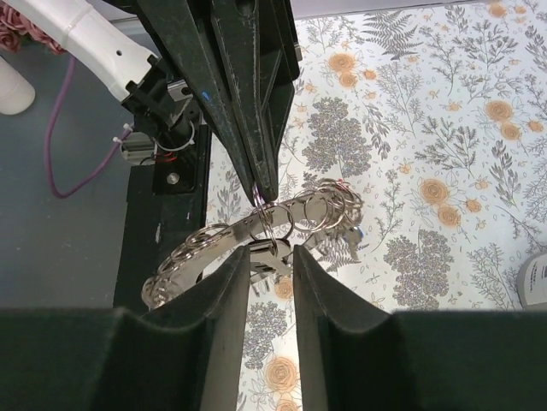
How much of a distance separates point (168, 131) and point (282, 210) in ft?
1.288

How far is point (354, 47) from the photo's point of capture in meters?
0.603

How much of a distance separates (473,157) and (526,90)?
6.27 inches

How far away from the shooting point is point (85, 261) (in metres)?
0.499

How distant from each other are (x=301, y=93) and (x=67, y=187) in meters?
0.422

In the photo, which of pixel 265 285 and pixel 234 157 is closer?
pixel 234 157

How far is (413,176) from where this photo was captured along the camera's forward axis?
0.495 m

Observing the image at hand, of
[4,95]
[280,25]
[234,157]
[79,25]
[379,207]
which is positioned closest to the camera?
[234,157]

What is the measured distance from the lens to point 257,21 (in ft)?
0.439

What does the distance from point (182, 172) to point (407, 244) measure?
352mm

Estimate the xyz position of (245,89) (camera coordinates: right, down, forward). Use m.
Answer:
(-0.012, -0.049, 0.138)

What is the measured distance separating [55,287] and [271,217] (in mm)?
479

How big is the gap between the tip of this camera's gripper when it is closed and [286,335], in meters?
0.315

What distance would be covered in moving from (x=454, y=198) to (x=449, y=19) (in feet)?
1.187

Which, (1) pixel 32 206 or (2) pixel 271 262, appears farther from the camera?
(1) pixel 32 206

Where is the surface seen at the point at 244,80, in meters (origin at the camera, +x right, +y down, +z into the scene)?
(-0.012, -0.052, 0.137)

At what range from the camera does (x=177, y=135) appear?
51.1 centimetres

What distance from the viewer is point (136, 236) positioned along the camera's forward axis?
0.505 meters

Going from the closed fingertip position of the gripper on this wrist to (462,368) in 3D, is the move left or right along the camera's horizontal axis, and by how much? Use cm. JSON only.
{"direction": "right", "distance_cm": 1.9}

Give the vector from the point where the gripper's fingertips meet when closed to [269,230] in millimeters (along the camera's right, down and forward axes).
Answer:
(-1, -9, 5)

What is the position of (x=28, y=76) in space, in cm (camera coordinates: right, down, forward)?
(-48.9, -26.4, 66.2)

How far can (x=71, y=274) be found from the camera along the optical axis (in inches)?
19.43

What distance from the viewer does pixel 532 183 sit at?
18.63 inches

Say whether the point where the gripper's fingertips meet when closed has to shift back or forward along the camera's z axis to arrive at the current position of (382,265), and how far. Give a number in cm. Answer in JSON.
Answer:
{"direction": "forward", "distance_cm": 30.2}

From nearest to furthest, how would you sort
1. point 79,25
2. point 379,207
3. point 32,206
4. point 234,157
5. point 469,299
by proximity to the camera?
point 234,157 < point 79,25 < point 469,299 < point 379,207 < point 32,206

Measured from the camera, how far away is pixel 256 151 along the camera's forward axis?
0.142 metres

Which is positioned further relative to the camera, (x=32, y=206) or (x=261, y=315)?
(x=32, y=206)
